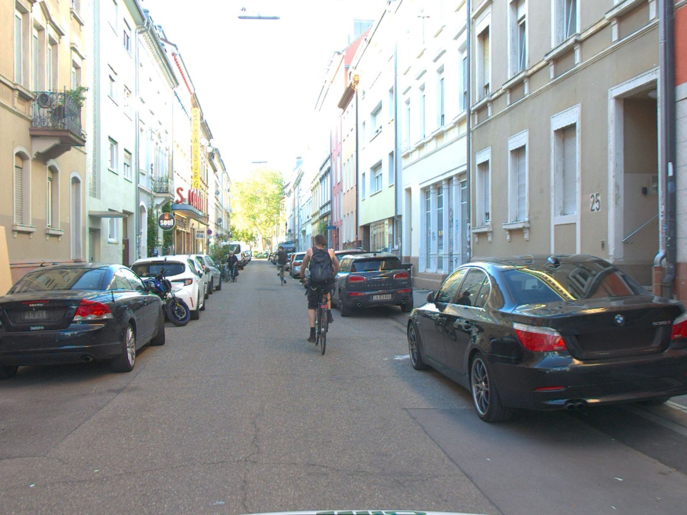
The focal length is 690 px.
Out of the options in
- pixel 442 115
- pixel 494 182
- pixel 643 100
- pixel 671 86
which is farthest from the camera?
pixel 442 115

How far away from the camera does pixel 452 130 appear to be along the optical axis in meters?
22.2

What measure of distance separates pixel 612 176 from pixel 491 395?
6.82 m

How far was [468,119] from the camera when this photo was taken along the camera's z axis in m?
20.4

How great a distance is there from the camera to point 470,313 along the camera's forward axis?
23.4 ft

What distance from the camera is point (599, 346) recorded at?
5.56 meters

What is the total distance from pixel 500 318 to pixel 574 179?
27.5 ft

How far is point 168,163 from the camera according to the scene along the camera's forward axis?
44933 millimetres

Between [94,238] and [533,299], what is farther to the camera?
[94,238]

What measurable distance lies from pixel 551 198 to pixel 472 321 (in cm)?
843

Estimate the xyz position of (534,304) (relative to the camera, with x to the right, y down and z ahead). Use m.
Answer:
(1.67, 0.39, 6.08)

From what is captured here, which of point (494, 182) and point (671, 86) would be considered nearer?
point (671, 86)

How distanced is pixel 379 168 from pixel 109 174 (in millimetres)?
13904

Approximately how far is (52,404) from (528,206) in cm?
1148

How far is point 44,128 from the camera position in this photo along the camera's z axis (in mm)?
18176

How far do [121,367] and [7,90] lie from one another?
10114mm

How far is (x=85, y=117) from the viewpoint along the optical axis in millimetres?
23283

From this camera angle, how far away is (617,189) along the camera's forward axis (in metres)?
11.9

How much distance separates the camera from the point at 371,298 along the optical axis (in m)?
16.2

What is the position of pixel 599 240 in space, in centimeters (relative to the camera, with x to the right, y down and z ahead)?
(459, -29, 1248)

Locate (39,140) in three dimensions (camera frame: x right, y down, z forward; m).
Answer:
(-7.90, -2.89, 17.91)

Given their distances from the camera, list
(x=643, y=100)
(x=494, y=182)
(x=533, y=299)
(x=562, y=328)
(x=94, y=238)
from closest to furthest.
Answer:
(x=562, y=328), (x=533, y=299), (x=643, y=100), (x=494, y=182), (x=94, y=238)
